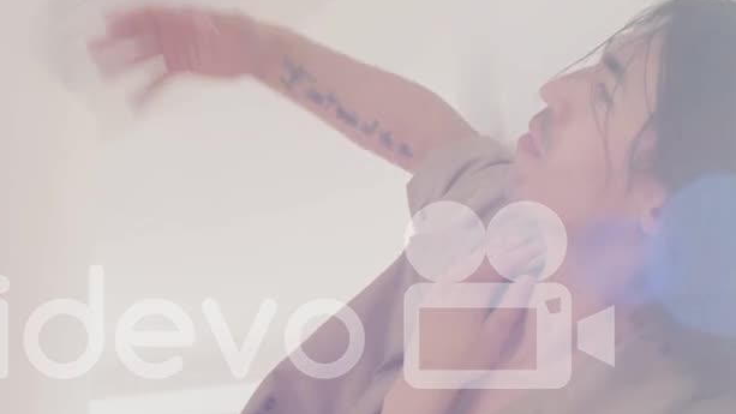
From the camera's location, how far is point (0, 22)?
2560 mm

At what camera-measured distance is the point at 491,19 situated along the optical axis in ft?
4.50

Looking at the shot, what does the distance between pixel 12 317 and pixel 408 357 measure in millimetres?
1410

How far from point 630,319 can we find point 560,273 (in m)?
0.07

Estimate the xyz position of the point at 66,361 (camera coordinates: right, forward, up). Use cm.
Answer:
(-54, 247, -28)

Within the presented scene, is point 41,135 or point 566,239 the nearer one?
point 566,239

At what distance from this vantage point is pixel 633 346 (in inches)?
40.8

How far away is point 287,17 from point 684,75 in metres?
1.88

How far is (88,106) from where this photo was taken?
8.71 feet

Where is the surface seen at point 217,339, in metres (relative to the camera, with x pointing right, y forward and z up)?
(-0.55, 5.12, -0.49)

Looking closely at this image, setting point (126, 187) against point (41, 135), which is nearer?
point (41, 135)

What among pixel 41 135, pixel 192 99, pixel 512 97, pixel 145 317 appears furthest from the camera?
pixel 145 317

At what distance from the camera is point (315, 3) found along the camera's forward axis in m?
2.86

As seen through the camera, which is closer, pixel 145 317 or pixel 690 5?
pixel 690 5

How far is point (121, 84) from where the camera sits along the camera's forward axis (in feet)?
8.65

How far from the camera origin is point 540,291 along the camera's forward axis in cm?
110

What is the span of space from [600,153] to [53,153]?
1634 millimetres

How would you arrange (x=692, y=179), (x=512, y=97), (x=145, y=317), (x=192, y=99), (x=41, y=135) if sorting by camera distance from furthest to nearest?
1. (x=145, y=317)
2. (x=192, y=99)
3. (x=41, y=135)
4. (x=512, y=97)
5. (x=692, y=179)

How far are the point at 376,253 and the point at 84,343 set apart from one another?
6.72 feet

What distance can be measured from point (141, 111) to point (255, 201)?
225cm

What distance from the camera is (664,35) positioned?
1.09 m

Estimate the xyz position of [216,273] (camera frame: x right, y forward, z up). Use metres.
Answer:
(-0.48, 4.44, -0.21)

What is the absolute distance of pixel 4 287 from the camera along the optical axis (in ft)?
7.70
